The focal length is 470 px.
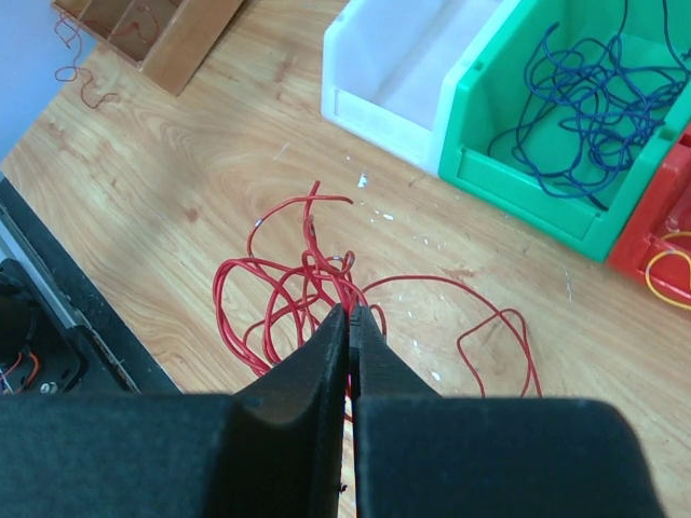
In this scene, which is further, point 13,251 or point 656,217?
point 13,251

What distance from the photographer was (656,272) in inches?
9.27

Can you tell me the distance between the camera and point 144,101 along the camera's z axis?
54.2 centimetres

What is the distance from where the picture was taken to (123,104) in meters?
0.56

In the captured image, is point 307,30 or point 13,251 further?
point 13,251

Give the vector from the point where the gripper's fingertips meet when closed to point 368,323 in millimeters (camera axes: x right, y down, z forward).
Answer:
(4, -2, -26)

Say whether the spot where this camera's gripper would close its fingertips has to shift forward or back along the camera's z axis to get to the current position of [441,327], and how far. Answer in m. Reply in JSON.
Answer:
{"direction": "forward", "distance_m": 0.164}

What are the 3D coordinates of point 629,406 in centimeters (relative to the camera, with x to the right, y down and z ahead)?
(16.2, 8.4, 25.3)

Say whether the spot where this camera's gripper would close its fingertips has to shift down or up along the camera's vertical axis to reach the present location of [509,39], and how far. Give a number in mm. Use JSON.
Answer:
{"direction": "up", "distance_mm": 152}

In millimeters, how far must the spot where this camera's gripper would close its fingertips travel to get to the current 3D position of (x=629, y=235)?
177

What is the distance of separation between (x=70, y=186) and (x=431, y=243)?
43.6cm

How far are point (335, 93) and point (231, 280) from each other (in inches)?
6.95

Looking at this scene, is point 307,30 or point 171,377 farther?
point 307,30

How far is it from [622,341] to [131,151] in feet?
1.65

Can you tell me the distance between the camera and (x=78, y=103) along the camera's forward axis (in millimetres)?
598

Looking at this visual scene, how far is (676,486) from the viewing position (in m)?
0.23

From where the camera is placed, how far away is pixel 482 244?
1.053ft

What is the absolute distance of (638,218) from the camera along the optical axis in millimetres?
232

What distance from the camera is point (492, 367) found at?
0.29 m

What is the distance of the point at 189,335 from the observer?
40.0 cm

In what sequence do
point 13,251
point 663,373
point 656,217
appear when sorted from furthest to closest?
point 13,251 > point 663,373 > point 656,217

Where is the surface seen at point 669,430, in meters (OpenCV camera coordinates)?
(0.177, 0.094, 0.242)

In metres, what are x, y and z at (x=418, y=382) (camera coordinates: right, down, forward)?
(0.013, 0.022, 0.084)

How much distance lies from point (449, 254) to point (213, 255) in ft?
0.70

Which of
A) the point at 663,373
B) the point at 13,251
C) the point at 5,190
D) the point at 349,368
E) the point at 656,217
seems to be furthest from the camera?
the point at 5,190
